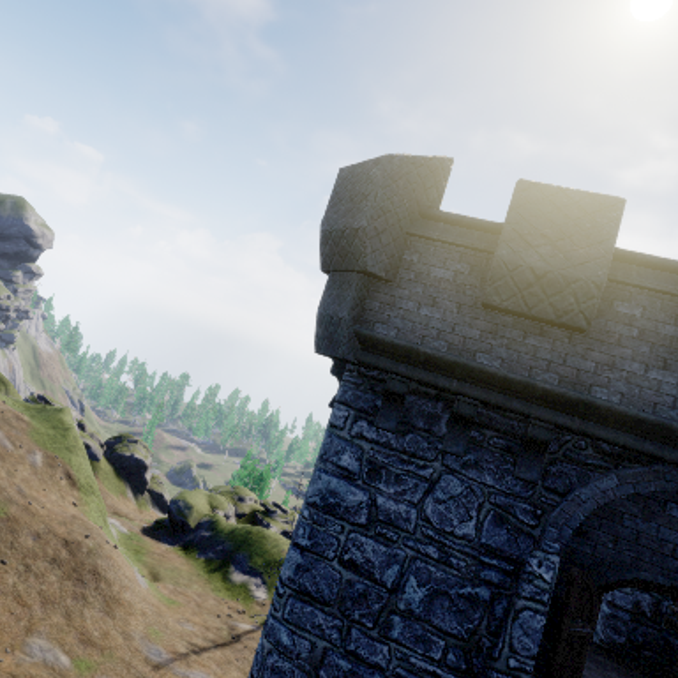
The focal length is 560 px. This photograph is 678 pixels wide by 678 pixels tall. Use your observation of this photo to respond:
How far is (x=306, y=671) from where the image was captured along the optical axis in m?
8.69

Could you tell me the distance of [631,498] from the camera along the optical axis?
369 inches

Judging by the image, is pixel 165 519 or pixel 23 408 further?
pixel 165 519

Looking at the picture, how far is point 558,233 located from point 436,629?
5.68 m

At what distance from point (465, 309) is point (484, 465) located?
2242mm

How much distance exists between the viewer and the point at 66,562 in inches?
1065

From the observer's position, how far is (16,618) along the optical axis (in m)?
22.9

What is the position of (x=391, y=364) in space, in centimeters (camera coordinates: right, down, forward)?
(72, 34, 865)

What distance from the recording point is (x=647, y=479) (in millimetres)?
8235

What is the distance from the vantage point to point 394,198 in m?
8.56

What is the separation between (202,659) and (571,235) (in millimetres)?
26568

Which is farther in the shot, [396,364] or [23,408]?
[23,408]

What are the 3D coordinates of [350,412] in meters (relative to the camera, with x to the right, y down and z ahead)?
(0.13, 1.11, 9.08)

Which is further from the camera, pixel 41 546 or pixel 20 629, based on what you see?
pixel 41 546

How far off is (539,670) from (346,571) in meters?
3.20

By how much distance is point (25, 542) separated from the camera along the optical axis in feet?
87.4

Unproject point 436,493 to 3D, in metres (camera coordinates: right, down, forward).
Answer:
(1.36, 2.19, 8.71)

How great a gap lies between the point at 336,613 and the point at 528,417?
13.0 feet

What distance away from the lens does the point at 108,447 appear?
60941 millimetres

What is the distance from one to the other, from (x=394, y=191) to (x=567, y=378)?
354 centimetres

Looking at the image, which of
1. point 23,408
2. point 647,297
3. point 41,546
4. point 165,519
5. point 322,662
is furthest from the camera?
point 165,519

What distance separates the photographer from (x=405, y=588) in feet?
28.3

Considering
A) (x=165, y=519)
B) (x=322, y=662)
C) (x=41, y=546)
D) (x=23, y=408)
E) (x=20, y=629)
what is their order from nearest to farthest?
(x=322, y=662)
(x=20, y=629)
(x=41, y=546)
(x=23, y=408)
(x=165, y=519)
